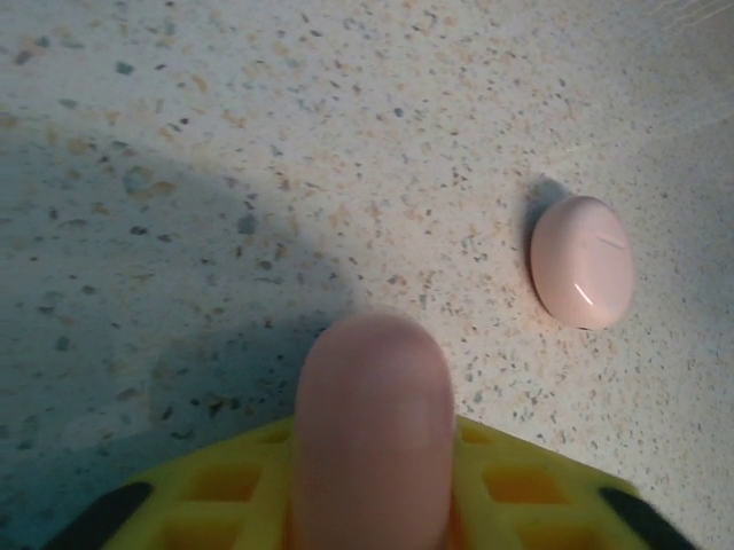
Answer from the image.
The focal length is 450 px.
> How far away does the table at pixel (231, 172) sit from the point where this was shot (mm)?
99 millimetres, roughly.
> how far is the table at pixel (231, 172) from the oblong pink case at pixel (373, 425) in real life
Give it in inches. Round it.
Straight line: 3 inches.
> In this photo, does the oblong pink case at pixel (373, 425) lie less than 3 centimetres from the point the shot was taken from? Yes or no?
no
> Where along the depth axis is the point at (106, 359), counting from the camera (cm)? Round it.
8 centimetres.
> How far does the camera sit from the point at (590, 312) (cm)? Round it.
I'd say 15 centimetres.
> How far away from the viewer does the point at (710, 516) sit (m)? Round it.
I'd say 0.22 metres.
